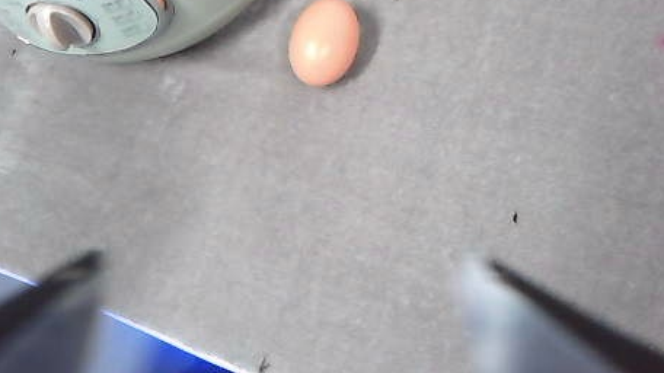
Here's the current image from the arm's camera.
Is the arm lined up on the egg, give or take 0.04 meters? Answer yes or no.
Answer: Yes
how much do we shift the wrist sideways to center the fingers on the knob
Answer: Left by 0.130 meters
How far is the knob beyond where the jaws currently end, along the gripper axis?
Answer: 0.267 meters
